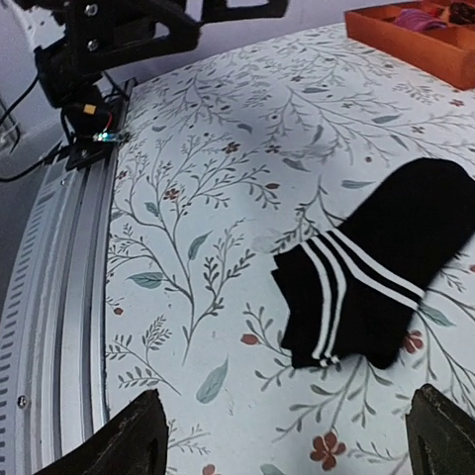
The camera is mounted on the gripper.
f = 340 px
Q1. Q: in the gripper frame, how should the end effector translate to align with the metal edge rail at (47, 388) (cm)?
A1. Left by 17.0 centimeters, down by 9.0 centimeters.

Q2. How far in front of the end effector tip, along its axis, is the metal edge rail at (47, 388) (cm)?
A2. 5.8 centimeters.

